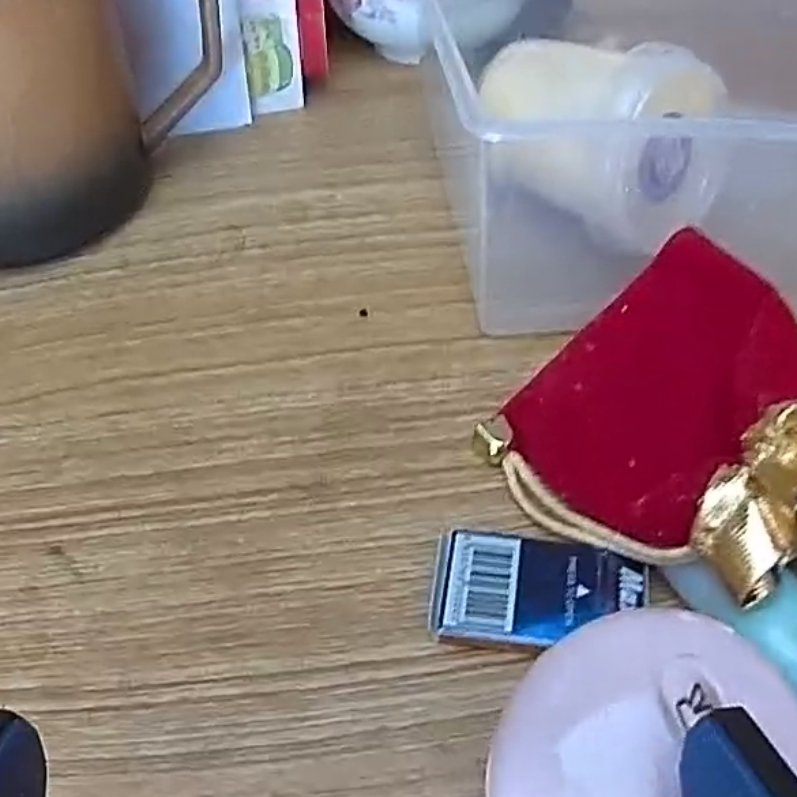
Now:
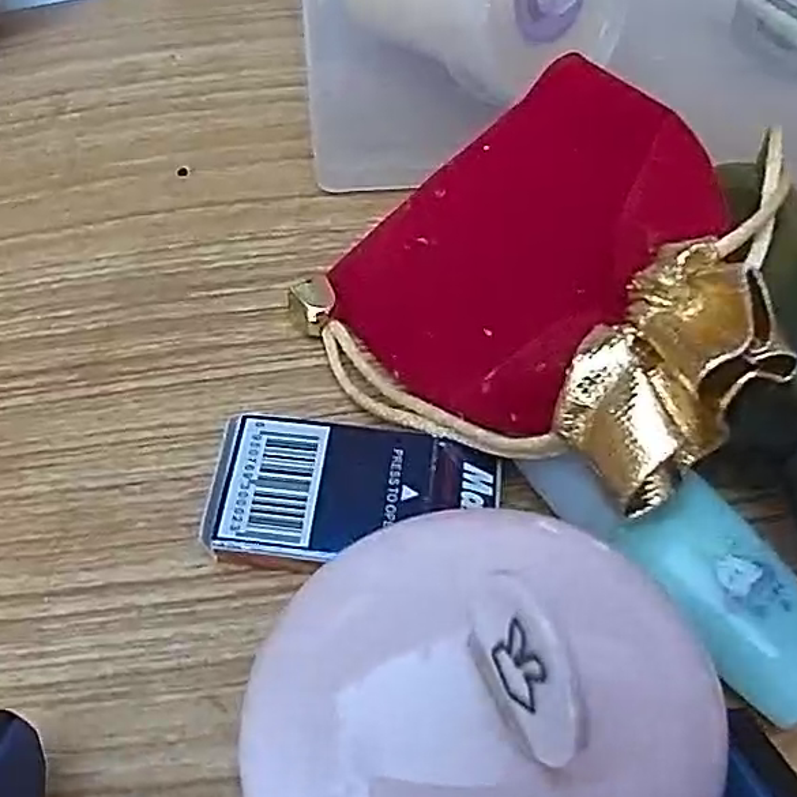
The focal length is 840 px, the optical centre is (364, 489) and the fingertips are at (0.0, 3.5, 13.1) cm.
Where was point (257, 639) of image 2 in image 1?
[484, 703]
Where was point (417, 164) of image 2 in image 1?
[564, 310]
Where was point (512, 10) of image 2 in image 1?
[637, 176]
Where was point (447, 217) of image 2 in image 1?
[597, 368]
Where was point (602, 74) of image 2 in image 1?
[713, 248]
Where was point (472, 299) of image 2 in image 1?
[620, 438]
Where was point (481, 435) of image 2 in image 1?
[635, 547]
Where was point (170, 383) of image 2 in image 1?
[384, 502]
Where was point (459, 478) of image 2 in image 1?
[618, 579]
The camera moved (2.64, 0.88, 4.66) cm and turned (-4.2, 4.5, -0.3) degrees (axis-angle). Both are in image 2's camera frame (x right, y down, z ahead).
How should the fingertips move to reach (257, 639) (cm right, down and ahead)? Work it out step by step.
Match in image 1: (484, 703)
Lens distortion: small
With the camera's turn undone = (484, 703) rotated by (4.2, -4.5, 0.3) degrees = (415, 638)
Shift in x = 415 - 257 = 158 px
Pixels from centre = 415 - 364 = 51 px
Depth = (focal length * move right - pixels from centre * move ahead) / shift = (840 * 2.64 - 51 * 4.66) / 158 = (2217.6 - 237.66) / 158 = 1979.94 / 158 = 12.5 cm
Right of the camera = (x - centre x) * depth / focal length = (257 - 364) * 12.5 / 840 = -1.6 cm
Down from the camera = (y - centre y) * depth / focal length = (639 - 489) * 12.5 / 840 = 2.2 cm
From the fingertips = (right, down, depth) - fingertips = (-1.6, 2.2, 12.5) - (0.0, 3.5, 13.1) = (-1.6, -1.3, -0.6) cm
Between the fingers? maybe
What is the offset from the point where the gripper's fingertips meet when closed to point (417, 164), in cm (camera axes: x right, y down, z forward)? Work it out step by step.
Match in image 1: (564, 310)
Lens distortion: too large to triangulate
Depth ≈ 18.7 cm
Right of the camera ≈ 1.2 cm
Down from the camera ≈ -7.7 cm
From the fingertips = (right, down, depth) - fingertips = (1.2, -7.7, 18.7) - (0.0, 3.5, 13.1) = (1.2, -11.2, 5.6) cm
Between the fingers? no
